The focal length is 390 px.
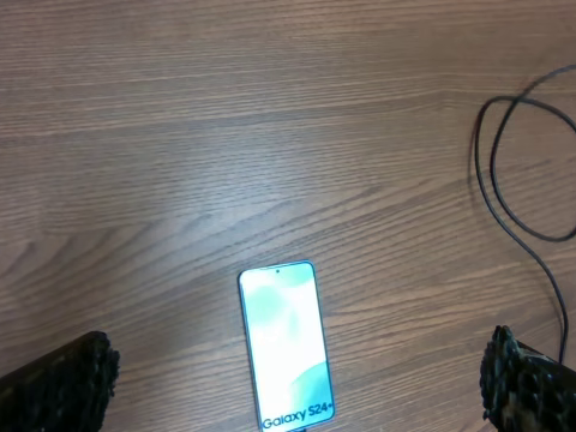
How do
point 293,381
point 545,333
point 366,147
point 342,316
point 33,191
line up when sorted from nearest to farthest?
point 33,191, point 293,381, point 342,316, point 366,147, point 545,333

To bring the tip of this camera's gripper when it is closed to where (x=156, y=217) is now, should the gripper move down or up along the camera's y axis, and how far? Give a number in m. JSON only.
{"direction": "up", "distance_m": 0.032}

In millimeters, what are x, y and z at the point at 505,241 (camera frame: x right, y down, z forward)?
(270, 32, 470)

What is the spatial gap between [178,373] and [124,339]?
0.057m

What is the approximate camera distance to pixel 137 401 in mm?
346

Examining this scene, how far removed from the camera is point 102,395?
96mm

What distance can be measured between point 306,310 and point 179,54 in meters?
0.280

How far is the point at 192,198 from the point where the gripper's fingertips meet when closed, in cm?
29.9

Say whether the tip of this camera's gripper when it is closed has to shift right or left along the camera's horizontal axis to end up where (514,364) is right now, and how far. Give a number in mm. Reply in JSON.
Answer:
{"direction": "right", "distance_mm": 47}

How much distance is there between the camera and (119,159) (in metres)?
0.361

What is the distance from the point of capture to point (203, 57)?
392mm

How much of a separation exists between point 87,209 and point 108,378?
0.941 feet

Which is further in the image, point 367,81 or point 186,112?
point 367,81

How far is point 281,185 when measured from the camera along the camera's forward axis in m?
0.400

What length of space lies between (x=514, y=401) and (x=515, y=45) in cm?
56.3

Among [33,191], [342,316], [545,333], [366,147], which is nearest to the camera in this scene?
[33,191]

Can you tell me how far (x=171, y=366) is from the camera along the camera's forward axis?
0.355 meters

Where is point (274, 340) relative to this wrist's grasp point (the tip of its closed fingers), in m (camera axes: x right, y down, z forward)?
(-0.016, 0.085, 0.280)

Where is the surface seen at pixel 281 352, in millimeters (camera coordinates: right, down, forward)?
(-6, 131, 376)

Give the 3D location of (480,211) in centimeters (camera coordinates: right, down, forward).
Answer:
(23.5, -0.5, 46.4)

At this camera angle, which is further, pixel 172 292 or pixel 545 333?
pixel 545 333

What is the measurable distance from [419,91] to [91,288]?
405 mm

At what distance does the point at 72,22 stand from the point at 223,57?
0.138m

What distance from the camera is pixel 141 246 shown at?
0.358 meters

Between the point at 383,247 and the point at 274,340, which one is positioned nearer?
the point at 274,340

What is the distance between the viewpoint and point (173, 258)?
36.4cm

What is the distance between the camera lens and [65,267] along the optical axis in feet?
1.117
